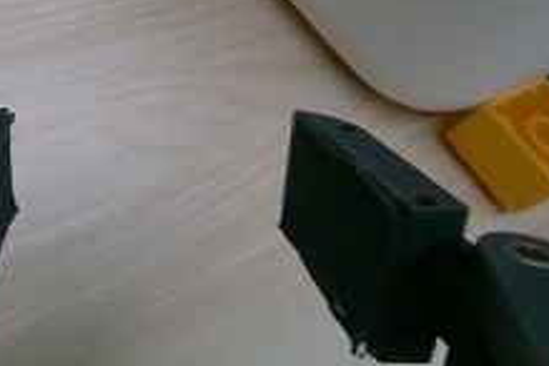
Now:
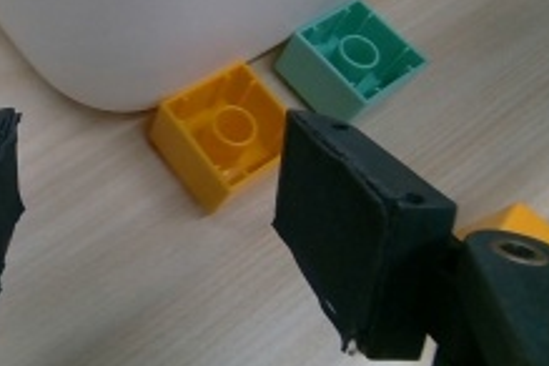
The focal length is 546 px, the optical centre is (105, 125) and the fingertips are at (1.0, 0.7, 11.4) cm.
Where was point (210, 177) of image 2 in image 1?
[537, 177]
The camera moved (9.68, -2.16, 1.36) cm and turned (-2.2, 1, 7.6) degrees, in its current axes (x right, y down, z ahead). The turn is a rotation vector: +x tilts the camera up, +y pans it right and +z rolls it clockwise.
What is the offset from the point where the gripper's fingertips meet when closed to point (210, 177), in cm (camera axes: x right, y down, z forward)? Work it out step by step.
Match in image 1: (537, 177)
Lens distortion: small
With the camera's turn undone = (537, 177) rotated by (2.2, -1, -7.6) degrees = (523, 99)
Disparity in x = 523 - 210 = 313 px
Pixels from centre = 523 - 105 = 418 px
Depth = (focal length * move right - pixels from centre * move ahead) / disparity = (546 * 9.68 - 418 * 1.36) / 313 = (5285.28 - 568.48) / 313 = 4716.8 / 313 = 15.1 cm
Right of the camera = (x - centre x) * depth / focal length = (210 - 105) * 15.1 / 546 = 2.9 cm
Down from the camera = (y - centre y) * depth / focal length = (177 - 125) * 15.1 / 546 = 1.4 cm
Offset = (right, down, depth) - fingertips = (2.9, 1.4, 15.1) - (1.0, 0.7, 11.4) = (1.9, 0.7, 3.7) cm
Between the fingers? no
